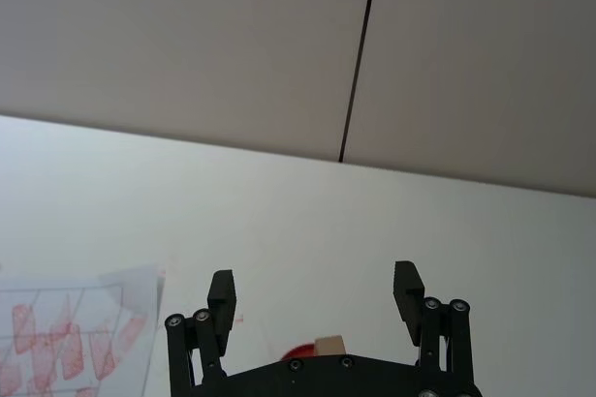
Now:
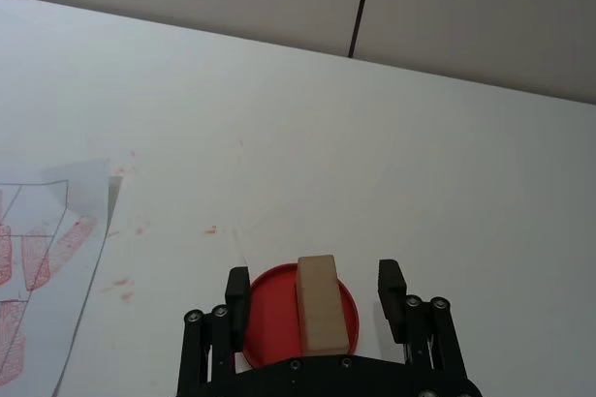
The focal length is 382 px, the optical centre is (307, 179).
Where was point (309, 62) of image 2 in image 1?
[306, 168]
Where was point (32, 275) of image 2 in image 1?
[100, 366]
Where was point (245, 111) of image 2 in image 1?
[259, 215]
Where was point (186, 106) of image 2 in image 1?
[211, 213]
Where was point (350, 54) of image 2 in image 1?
[341, 160]
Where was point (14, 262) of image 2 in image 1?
[84, 356]
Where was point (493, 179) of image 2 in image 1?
[463, 260]
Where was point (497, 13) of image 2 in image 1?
[452, 124]
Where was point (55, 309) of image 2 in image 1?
[121, 394]
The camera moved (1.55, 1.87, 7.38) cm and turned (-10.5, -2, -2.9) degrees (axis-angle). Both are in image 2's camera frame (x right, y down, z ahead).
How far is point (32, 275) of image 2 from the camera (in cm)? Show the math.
Same point in image 1: (100, 366)
Lens distortion: small
Corrected for the turn = (100, 366) rotated by (10.5, 2, 2.9) degrees = (123, 274)
Shift in x = 123 − 32 = 91 px
Pixels from centre = 123 − 307 = -184 px
Depth = (focal length × move right − pixels from centre × move ahead) / shift = (382 × 1.55 − (-184) × 7.38) / 91 = (592.1 − (-1357.92)) / 91 = 1950.02 / 91 = 21.4 cm
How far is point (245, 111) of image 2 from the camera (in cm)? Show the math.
Same point in image 1: (259, 215)
Lens distortion: small
Corrected for the turn = (259, 215) rotated by (10.5, 2, 2.9) degrees = (273, 143)
Shift in y = 143 − 111 = 32 px
Pixels from centre = 143 − 179 = -36 px
Depth = (focal length × move down − pixels from centre × move ahead) / shift = (382 × 1.87 − (-36) × 7.38) / 32 = (714.34 − (-265.68)) / 32 = 980.02 / 32 = 30.6 cm
